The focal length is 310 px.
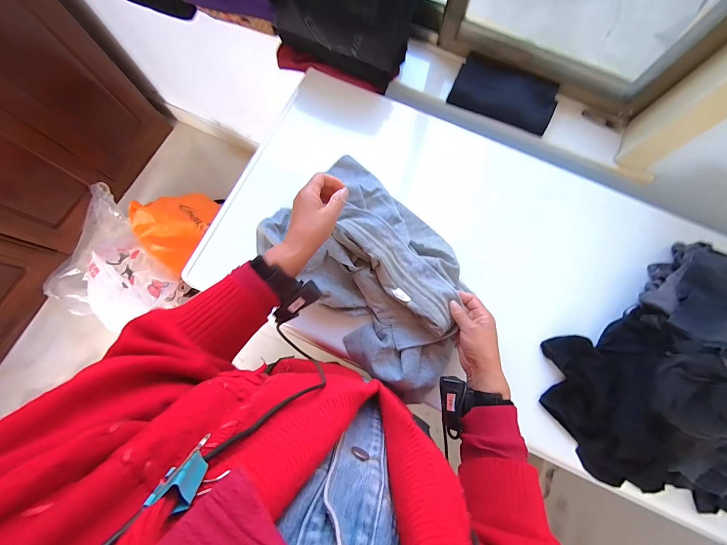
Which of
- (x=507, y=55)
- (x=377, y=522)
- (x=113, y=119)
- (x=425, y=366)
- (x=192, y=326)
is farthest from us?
(x=113, y=119)

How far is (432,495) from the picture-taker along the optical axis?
0.709ft

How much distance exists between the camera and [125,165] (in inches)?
56.08

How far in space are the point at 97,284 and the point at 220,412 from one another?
1.26 m

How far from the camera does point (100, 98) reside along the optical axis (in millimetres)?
1342

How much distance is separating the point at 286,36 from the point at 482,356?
2.565ft

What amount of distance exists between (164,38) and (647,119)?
5.753 ft

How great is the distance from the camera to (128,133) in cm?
141.4

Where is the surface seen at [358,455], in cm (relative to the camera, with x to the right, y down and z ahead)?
(-0.5, 15.4, 25.6)

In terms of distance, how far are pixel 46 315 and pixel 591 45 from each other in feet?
10.28

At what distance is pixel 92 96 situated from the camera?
52.28 inches

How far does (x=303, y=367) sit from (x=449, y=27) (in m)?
0.81

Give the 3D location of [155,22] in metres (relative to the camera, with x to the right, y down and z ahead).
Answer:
(-0.868, -1.047, 1.276)

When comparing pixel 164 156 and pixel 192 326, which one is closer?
pixel 192 326

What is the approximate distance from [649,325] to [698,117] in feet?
1.36

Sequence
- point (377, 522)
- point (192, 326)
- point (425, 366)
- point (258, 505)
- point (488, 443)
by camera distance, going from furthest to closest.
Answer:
point (425, 366), point (488, 443), point (192, 326), point (377, 522), point (258, 505)

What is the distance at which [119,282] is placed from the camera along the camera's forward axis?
46.11 inches

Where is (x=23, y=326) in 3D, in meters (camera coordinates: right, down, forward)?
(-1.411, 0.224, 1.267)

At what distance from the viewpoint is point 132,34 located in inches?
50.56

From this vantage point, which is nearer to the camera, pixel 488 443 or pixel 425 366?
pixel 488 443

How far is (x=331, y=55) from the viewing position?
0.66m

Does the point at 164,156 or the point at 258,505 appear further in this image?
the point at 164,156

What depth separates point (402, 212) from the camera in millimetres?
612
